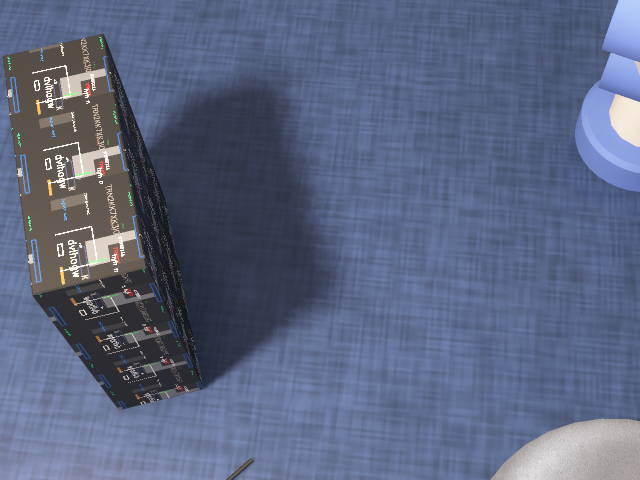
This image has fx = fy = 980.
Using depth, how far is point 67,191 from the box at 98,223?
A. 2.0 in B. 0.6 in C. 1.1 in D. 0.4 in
C
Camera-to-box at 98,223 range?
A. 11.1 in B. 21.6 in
B
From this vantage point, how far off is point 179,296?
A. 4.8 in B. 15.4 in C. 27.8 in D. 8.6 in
C
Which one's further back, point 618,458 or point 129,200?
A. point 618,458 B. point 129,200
A
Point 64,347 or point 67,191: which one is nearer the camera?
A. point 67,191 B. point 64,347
A
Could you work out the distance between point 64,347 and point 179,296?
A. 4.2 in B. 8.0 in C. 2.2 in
A
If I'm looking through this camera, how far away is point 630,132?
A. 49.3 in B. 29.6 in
B
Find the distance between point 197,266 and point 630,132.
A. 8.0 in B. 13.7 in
B
